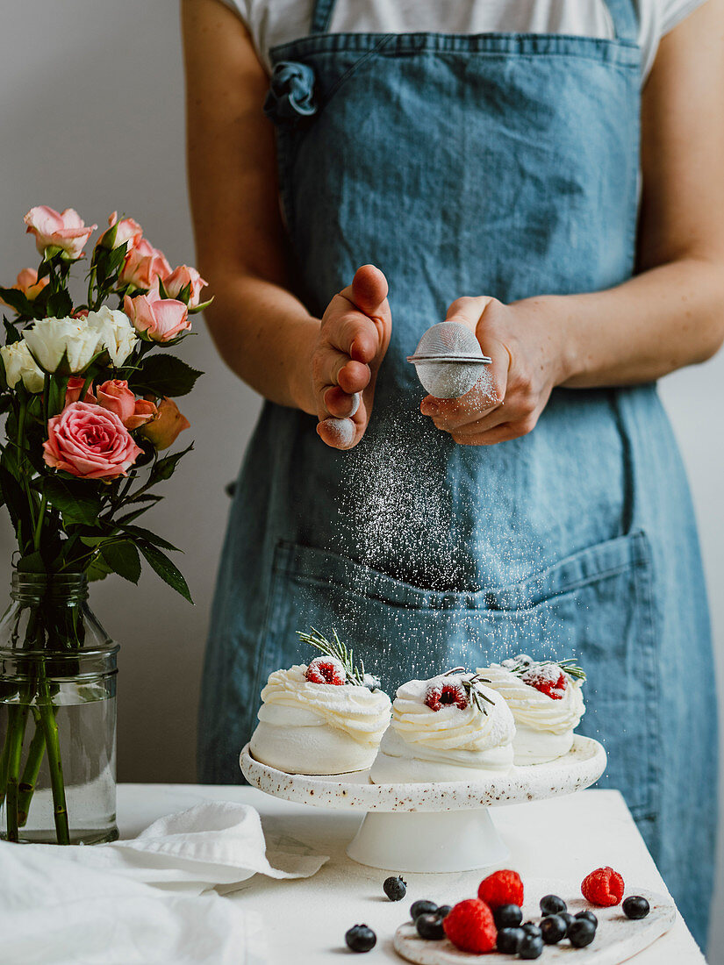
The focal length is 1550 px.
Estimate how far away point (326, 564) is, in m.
1.31
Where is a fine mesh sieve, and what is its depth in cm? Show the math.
Location: (448, 360)
Edges: (446, 397), (451, 321)
Apparent span = sqrt((451 - 446)^2 + (397 - 321)^2) = 76 px
Actual span ≈ 5.5 cm
Distance = focal length * actual span / apparent span = 1550 * 5.5 / 76 = 112.2 cm
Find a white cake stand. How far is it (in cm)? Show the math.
Location: (431, 809)
Edges: (254, 785), (598, 777)
Apparent span = sqrt((598 - 254)^2 + (785 - 777)^2) = 344 px
Actual span ≈ 23.4 cm
Distance = focal length * actual span / apparent span = 1550 * 23.4 / 344 = 105.4 cm
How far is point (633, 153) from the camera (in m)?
1.36
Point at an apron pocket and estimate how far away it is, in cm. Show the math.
Location: (493, 630)
Edges: (270, 589), (655, 668)
Apparent span = sqrt((655 - 270)^2 + (668 - 589)^2) = 393 px
Actual span ≈ 33.4 cm
Distance = focal length * actual span / apparent span = 1550 * 33.4 / 393 = 131.7 cm
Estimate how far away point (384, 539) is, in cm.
130.3
